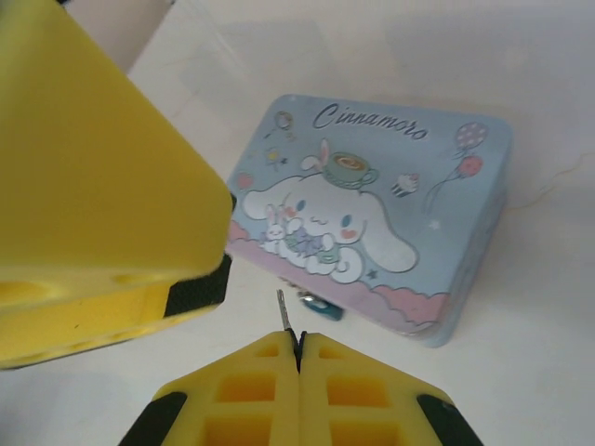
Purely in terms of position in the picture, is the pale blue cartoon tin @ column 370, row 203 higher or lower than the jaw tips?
The pale blue cartoon tin @ column 370, row 203 is higher in the picture.

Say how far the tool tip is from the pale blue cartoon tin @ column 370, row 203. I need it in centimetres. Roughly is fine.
About 13 cm straight-line.

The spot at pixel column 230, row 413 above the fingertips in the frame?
No.

